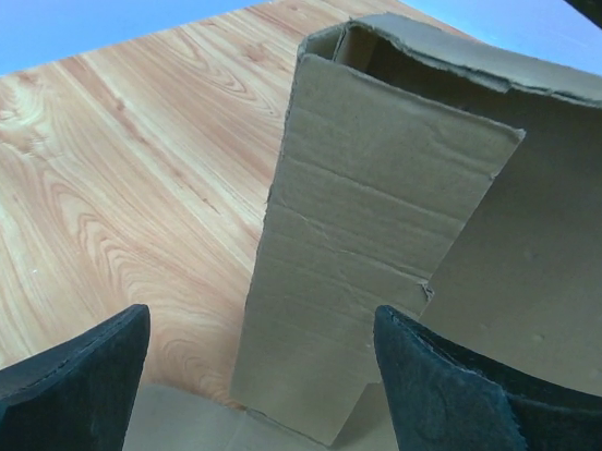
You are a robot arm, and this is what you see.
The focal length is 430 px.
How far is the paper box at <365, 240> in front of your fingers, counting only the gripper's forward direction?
It's 1.2 cm.
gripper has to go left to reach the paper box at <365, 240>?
no
